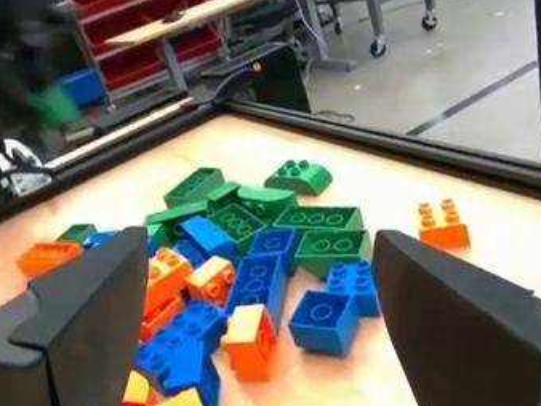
Q: If a bug swapped left and right in a detector, which object would it wrongly call the right one, the orange block at (210, 280) or the green block at (303, 176)?
A: the orange block
Q: If the blue block at (324, 320) were nudged slightly to the right from the camera's view, would the blue block at (324, 320) and the orange block at (210, 280) end up closer together or further apart?
A: further apart
Q: Would an on-camera flash light the blue block at (324, 320) more strongly than the green block at (303, 176)?
A: yes
Q: With focus locked on the blue block at (324, 320), does the green block at (303, 176) sit behind the focus or in front of the focus?
A: behind the focus
